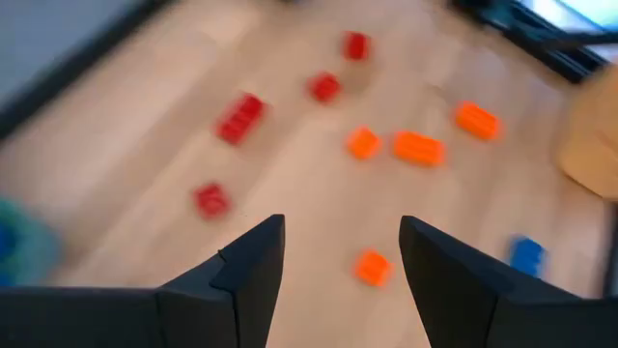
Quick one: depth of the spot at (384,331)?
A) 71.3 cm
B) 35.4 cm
B
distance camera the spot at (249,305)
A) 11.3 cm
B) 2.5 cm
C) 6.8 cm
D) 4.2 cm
C
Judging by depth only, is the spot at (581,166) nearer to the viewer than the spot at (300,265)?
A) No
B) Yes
A
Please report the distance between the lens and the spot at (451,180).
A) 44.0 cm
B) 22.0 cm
A
